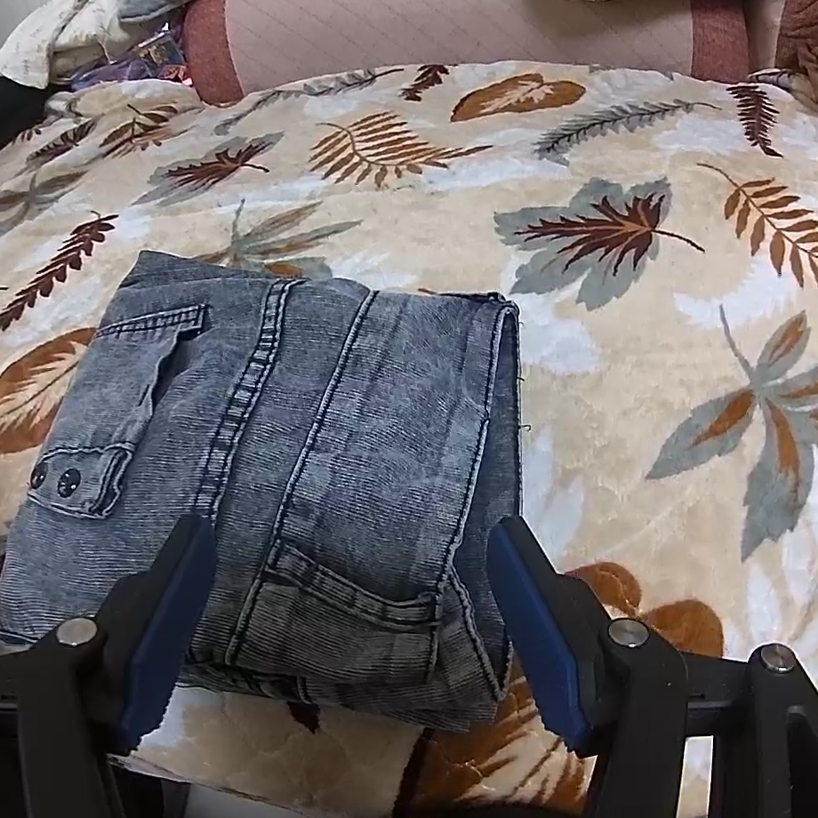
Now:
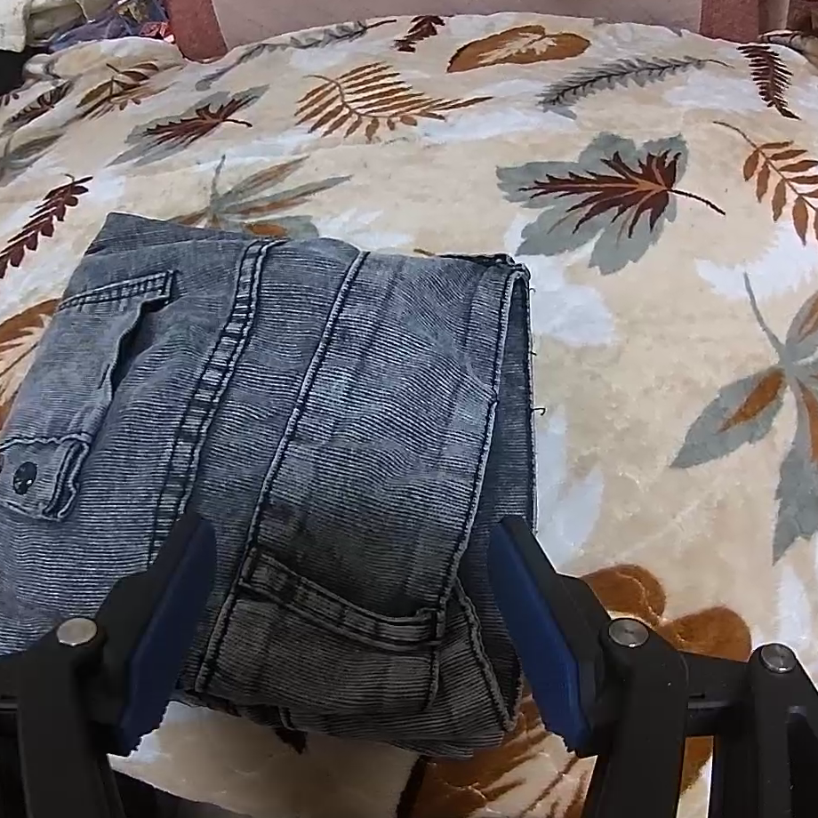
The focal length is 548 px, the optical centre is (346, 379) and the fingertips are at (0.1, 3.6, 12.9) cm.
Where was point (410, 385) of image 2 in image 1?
[413, 404]
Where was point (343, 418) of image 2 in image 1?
[355, 431]
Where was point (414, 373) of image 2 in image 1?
[417, 395]
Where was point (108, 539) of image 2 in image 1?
[149, 533]
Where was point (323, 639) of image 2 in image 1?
[337, 618]
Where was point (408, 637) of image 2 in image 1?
[411, 617]
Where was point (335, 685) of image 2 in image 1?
[348, 657]
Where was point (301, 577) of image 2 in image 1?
[319, 565]
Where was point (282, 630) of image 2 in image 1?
[302, 610]
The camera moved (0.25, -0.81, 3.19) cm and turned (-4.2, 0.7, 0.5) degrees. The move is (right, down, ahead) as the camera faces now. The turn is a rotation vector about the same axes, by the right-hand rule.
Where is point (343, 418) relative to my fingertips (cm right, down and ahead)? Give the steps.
Same point in image 1: (355, 431)
Lens distortion: small
Without the rotation = (355, 431) rotated by (4.2, -0.7, -0.5) degrees = (349, 391)
Shift in y = 391 - 418 = -27 px
Pixels from centre = 391 - 379 = 12 px
Depth = (focal length * move down - pixels from centre * move ahead) / shift = (548 * (-0.81) - 12 * 3.19) / (-27) = (-443.88 - 38.28) / (-27) = -482.16 / (-27) = 17.9 cm
Right of the camera = (x - centre x) * depth / focal length = (343 - 346) * 17.9 / 548 = -0.1 cm
Down from the camera = (y - centre y) * depth / focal length = (418 - 379) * 17.9 / 548 = 1.3 cm
From the fingertips = (right, down, depth) - fingertips = (-0.1, 1.3, 17.9) - (0.1, 3.6, 12.9) = (-0.2, -2.3, 5.0) cm
Is that point where the fingertips would close? no
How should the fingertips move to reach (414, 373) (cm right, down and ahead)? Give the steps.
Same point in image 1: (417, 395)
Lens distortion: small
Without the rotation = (417, 395) rotated by (4.2, -0.7, -0.5) degrees = (410, 354)
Shift in y = 354 - 373 = -19 px
Pixels from centre = 354 - 379 = -25 px
Depth = (focal length * move down - pixels from centre * move ahead) / shift = (548 * (-0.81) - (-25) * 3.19) / (-19) = (-443.88 - (-79.75)) / (-19) = -364.13 / (-19) = 19.2 cm
Right of the camera = (x - centre x) * depth / focal length = (414 - 346) * 19.2 / 548 = 2.4 cm
Down from the camera = (y - centre y) * depth / focal length = (373 - 379) * 19.2 / 548 = -0.2 cm
From the fingertips = (right, down, depth) - fingertips = (2.4, -0.2, 19.2) - (0.1, 3.6, 12.9) = (2.3, -3.8, 6.3) cm
Is that point where the fingertips would close? no
